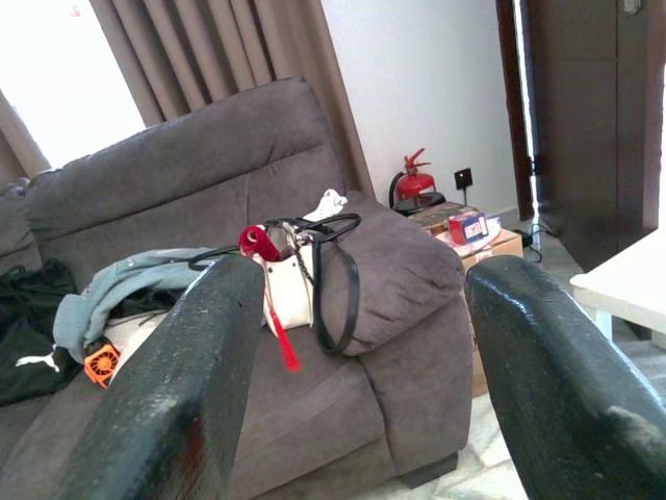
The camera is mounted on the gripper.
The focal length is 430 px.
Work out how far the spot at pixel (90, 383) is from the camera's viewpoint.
Roughly 92.1cm
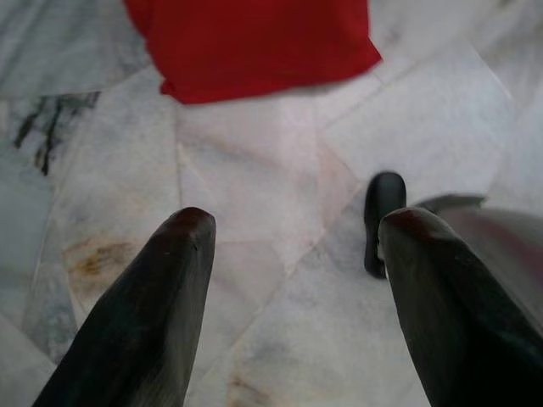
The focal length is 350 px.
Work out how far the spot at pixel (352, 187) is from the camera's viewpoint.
Roughly 62.5cm
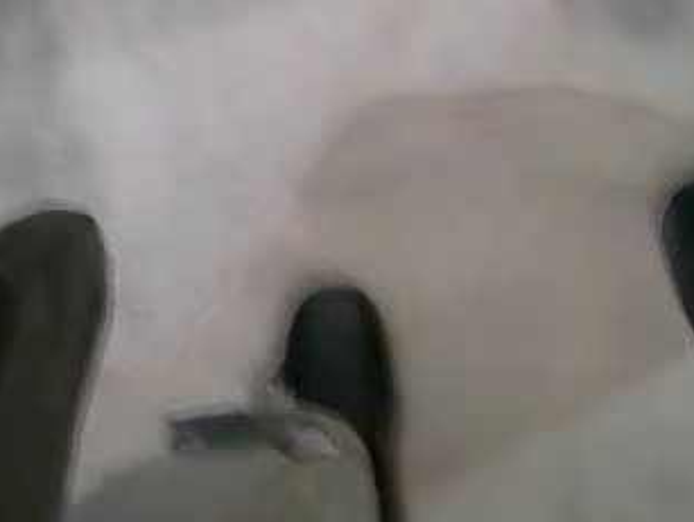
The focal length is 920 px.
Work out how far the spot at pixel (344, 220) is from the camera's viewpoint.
Roughly 64.5cm
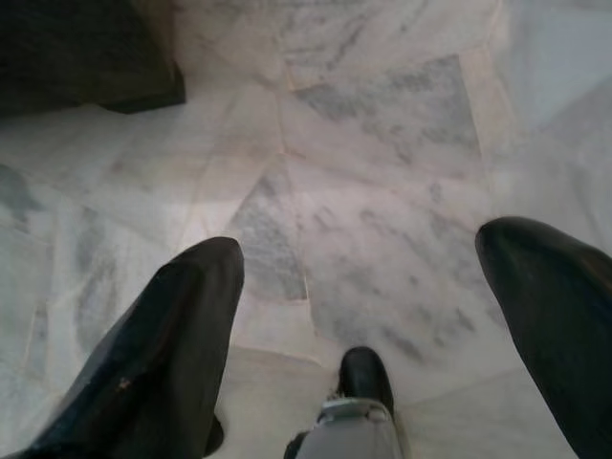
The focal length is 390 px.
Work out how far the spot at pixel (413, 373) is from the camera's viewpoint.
Roughly 60.4cm
